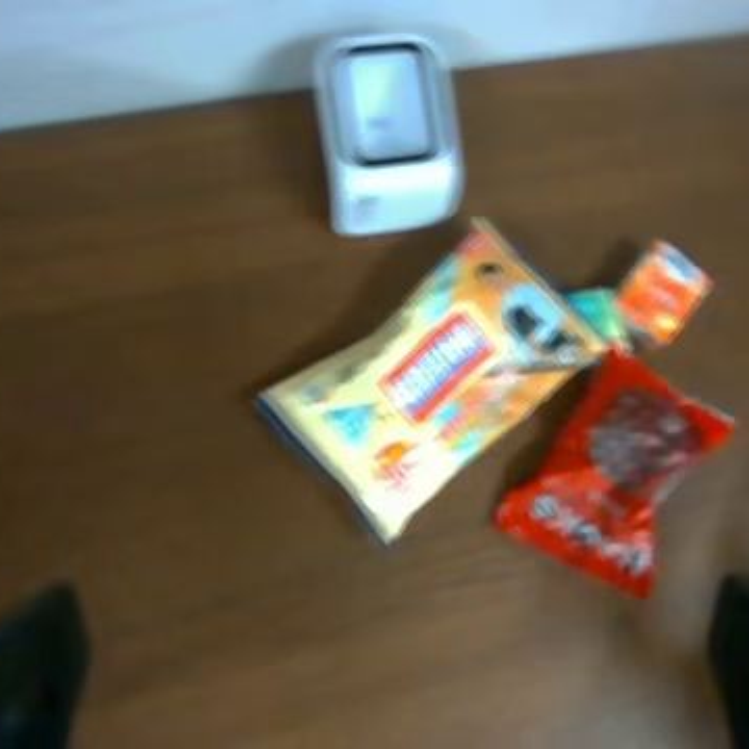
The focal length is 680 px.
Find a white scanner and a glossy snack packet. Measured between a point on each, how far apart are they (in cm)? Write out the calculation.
White scanner: at (390, 134), depth ≈ 48.6 cm
Glossy snack packet: at (404, 404), depth ≈ 47.6 cm
Gap across the image ≈ 19.4 cm
Depth gap = 48.6 − 47.6 = 1.0 cm
Straight-line distance = √(gap across the image² + depth gap²) = √(19.4² + 1.0²) = 19.4 cm
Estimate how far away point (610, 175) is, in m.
0.59
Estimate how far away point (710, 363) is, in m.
0.56
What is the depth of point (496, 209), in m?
0.56
